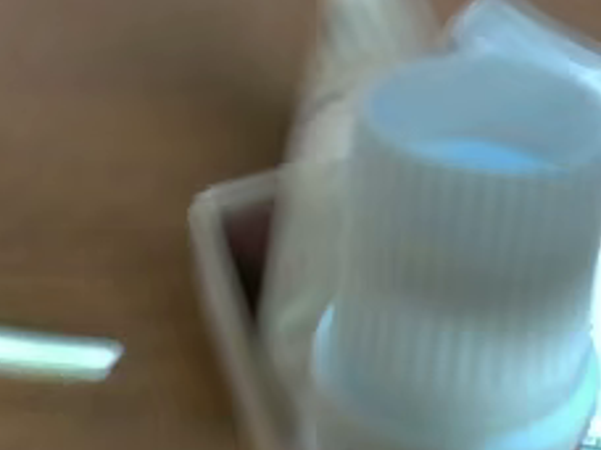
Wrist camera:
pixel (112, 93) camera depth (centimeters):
37.1
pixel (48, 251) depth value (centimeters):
33.8
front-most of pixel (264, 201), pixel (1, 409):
pixel (264, 201)
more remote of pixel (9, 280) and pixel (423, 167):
pixel (9, 280)
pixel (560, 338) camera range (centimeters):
5.7
